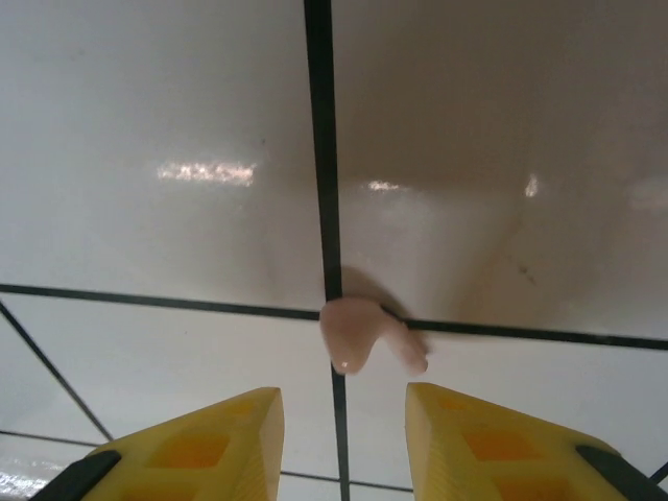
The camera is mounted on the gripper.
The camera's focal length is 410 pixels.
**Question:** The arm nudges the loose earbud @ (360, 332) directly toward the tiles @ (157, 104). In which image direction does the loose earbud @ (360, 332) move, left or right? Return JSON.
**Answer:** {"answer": "left"}

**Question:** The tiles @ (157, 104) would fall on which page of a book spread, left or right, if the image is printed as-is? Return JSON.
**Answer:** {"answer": "left"}

